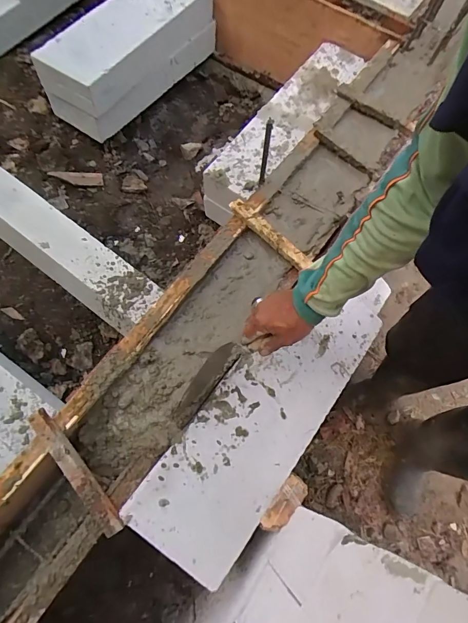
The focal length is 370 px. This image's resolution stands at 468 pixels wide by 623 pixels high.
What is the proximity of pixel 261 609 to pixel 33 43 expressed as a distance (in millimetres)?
1515

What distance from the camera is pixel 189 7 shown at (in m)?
1.090

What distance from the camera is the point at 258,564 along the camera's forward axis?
626mm

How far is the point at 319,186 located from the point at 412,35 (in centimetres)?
56.0

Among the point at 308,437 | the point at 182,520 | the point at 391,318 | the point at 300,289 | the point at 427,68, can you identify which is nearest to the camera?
the point at 300,289

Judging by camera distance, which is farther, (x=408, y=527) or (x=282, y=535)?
(x=408, y=527)

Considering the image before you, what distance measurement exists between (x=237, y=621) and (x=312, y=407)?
353 millimetres

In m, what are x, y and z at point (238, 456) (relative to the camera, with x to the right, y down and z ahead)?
(0.009, 0.255, 0.650)

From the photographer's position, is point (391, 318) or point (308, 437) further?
point (391, 318)

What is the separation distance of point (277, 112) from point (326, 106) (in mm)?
140

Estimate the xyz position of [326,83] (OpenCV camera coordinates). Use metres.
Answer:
(0.259, -0.637, 1.037)

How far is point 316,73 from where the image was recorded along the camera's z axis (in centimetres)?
106.9

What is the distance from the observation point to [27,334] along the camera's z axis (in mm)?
905

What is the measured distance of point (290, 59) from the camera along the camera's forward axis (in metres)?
1.197

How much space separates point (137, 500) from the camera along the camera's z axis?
23.26 inches

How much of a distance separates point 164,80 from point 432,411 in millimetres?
1312

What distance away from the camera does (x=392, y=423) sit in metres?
1.108

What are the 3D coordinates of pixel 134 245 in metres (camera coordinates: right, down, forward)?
(-0.284, -0.189, 1.056)

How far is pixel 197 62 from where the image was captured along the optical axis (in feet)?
4.144

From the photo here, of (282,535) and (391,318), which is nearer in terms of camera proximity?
(282,535)

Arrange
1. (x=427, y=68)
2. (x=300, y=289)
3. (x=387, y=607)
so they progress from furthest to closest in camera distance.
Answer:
(x=427, y=68), (x=300, y=289), (x=387, y=607)

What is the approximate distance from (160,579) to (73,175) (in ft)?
3.557

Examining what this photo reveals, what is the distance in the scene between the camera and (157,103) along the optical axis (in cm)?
117.6
